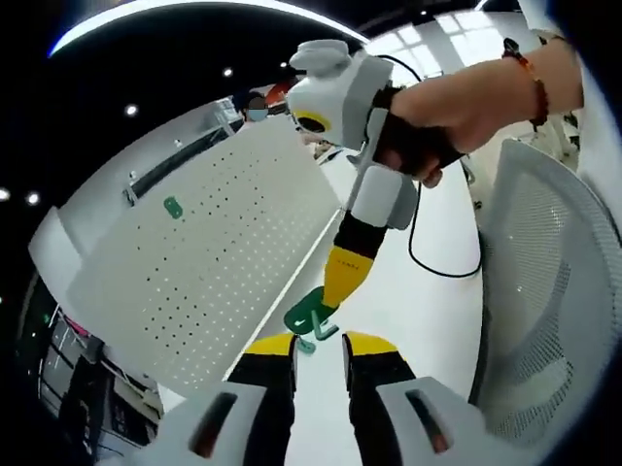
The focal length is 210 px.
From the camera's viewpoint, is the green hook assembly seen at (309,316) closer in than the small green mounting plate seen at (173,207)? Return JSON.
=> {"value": true}
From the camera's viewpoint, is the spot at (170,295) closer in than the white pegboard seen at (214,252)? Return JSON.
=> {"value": true}
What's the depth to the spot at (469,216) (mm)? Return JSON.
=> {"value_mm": 326}
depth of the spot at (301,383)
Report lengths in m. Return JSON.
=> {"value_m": 0.266}
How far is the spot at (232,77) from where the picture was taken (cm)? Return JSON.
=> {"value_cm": 263.7}
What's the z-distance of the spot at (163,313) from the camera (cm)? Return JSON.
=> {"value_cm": 28.2}
